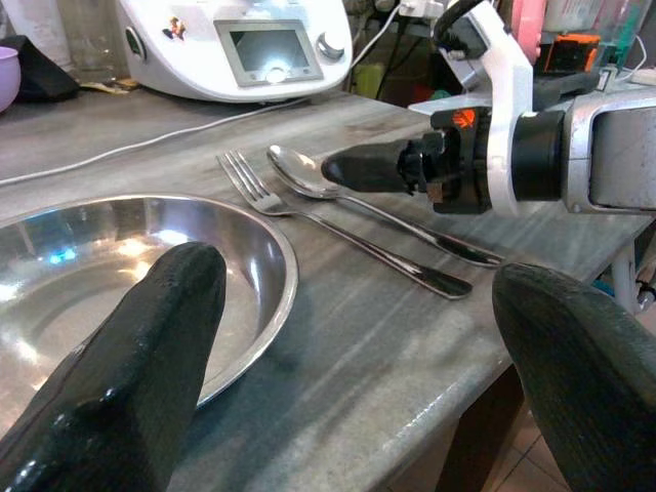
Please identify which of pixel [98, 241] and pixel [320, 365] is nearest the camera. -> Pixel [320, 365] is the nearer one.
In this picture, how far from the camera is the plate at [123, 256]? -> I'd estimate 21.5 cm.
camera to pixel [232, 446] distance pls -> About 14.3 cm from the camera.
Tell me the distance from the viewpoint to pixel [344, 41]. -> It's about 55.8 cm away.
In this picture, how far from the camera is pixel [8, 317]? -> 17.9 cm or so.
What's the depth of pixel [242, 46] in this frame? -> 48.6 cm, roughly.
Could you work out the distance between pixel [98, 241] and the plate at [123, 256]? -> 1.6 cm
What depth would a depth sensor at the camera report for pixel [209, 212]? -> It's about 22.5 cm away.
